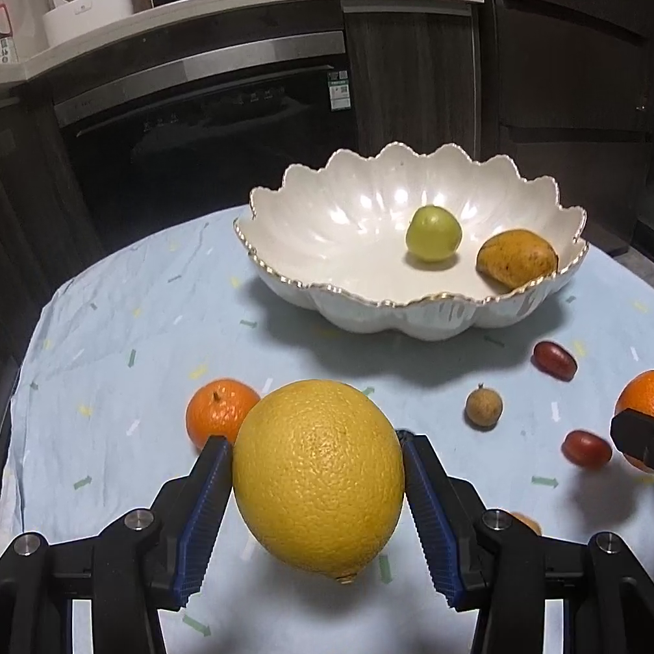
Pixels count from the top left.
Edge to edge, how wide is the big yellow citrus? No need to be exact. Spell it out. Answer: Five centimetres.
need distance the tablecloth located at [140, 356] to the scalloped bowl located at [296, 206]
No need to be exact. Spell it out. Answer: Twenty centimetres.
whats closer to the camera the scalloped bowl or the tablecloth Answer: The tablecloth.
